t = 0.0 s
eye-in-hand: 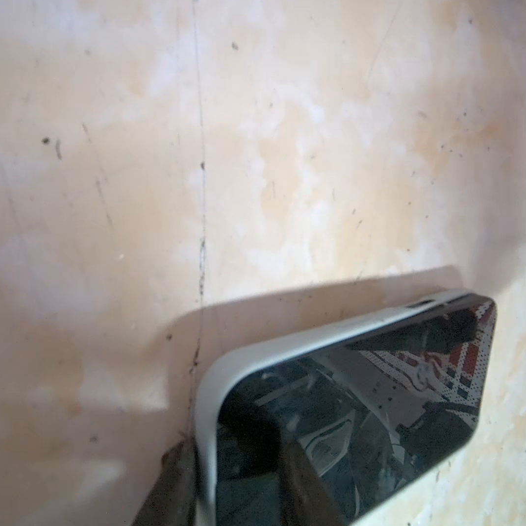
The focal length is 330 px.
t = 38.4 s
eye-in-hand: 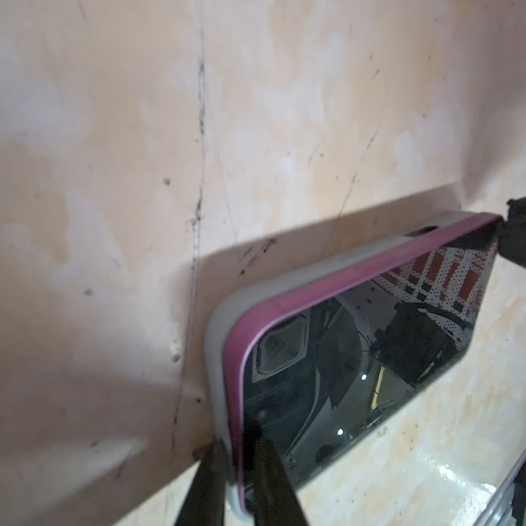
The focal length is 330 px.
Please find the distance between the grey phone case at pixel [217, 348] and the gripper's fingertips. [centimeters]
3.4 cm

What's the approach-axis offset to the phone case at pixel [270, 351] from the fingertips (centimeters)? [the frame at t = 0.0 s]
1.7 cm

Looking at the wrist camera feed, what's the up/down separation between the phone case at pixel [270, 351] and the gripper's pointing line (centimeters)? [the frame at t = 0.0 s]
2.4 cm up

